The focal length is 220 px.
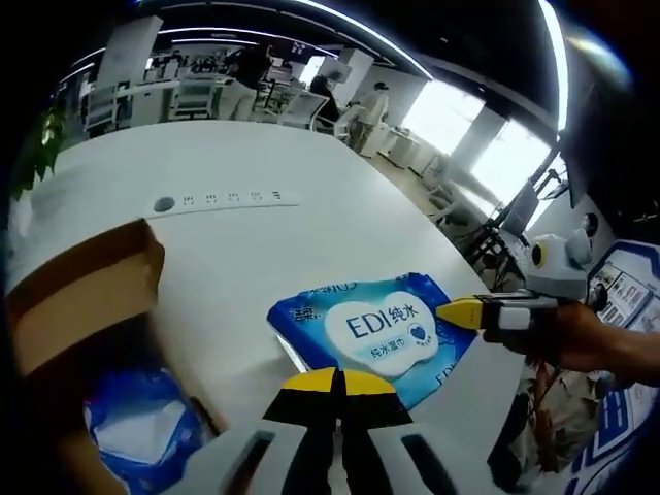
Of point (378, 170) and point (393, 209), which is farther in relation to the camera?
point (378, 170)

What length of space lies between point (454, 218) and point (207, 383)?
2177 mm

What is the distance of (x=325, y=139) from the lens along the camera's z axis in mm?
804

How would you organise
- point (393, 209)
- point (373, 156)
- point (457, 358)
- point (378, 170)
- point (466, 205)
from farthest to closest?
point (373, 156), point (378, 170), point (466, 205), point (393, 209), point (457, 358)

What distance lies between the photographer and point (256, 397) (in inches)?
6.45

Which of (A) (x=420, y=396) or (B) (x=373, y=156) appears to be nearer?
(A) (x=420, y=396)

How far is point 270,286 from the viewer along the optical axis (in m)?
0.253

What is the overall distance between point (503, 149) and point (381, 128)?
2.266 metres

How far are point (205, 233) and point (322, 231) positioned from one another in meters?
0.190

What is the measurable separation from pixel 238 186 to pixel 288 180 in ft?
0.383

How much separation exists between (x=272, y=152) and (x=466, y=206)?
1.725 meters

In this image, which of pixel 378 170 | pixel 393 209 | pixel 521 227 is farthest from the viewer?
pixel 378 170

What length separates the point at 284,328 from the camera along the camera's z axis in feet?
0.434

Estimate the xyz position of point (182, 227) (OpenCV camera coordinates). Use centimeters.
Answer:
(-22.3, -5.7, 24.5)

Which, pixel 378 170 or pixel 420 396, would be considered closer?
pixel 420 396

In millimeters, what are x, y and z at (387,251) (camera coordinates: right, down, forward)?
(91, -32, 409)

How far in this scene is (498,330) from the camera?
0.157 meters

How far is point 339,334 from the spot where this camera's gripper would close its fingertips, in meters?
0.014

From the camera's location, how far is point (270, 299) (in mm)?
242

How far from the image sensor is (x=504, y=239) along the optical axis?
0.600 metres

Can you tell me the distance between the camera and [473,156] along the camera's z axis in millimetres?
3044

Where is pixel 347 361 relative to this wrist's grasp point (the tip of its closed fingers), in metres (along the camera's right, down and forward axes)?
(0.007, 0.006, -0.001)

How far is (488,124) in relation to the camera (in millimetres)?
2625

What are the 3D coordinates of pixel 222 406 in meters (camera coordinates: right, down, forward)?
(-0.105, 0.124, 0.143)

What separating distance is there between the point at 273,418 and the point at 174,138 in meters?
0.687

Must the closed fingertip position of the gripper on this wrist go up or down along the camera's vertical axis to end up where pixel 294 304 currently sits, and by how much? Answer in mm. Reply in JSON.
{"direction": "up", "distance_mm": 26}

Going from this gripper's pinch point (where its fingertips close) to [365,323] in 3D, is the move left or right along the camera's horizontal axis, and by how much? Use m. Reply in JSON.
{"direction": "right", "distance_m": 0.021}
